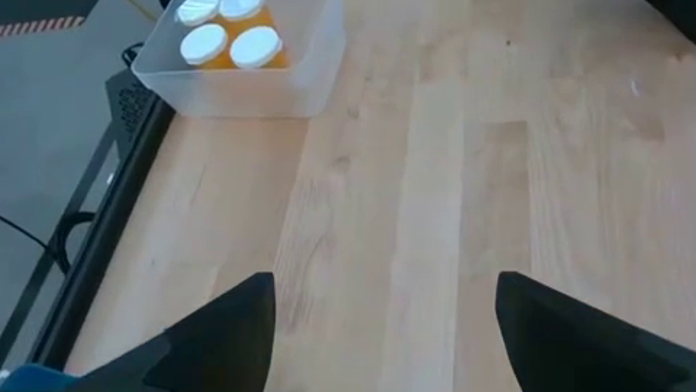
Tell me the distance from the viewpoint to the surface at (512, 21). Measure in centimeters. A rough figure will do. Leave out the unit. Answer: 44
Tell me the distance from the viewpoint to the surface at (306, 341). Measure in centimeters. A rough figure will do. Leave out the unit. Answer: 32
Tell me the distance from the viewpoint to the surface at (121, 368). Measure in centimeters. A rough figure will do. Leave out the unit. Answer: 6
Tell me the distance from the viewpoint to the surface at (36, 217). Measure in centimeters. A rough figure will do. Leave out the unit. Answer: 173
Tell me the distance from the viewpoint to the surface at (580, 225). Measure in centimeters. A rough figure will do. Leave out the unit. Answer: 32
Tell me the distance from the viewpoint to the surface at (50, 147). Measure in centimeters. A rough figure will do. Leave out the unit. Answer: 194
